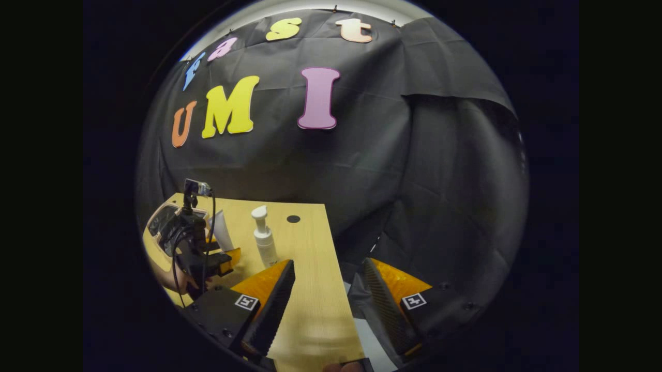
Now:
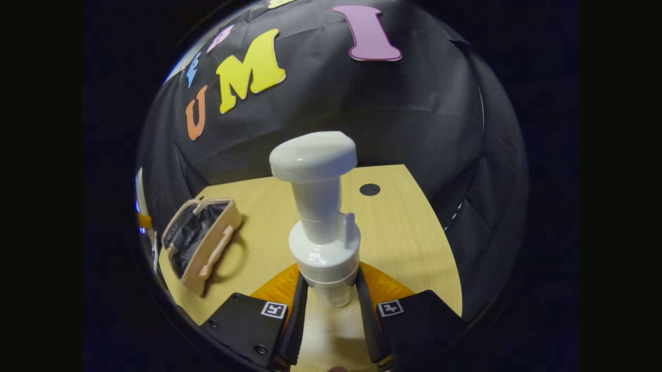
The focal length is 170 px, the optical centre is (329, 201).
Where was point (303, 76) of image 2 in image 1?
[263, 133]
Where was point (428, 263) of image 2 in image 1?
[318, 269]
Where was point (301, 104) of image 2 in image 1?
[258, 151]
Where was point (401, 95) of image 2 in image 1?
[330, 154]
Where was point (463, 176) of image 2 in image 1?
[377, 215]
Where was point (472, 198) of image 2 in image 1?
[389, 231]
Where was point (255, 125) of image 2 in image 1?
[222, 158]
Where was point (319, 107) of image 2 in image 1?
[270, 155]
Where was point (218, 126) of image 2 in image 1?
[197, 146]
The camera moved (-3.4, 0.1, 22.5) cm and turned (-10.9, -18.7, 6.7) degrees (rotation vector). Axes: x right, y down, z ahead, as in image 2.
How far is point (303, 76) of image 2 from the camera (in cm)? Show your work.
In image 1: (263, 133)
Lens distortion: too large to triangulate
Depth by eye: about 39.3 cm
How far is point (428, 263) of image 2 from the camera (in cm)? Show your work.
In image 1: (318, 269)
Lens distortion: too large to triangulate
Depth by eye: about 24.7 cm
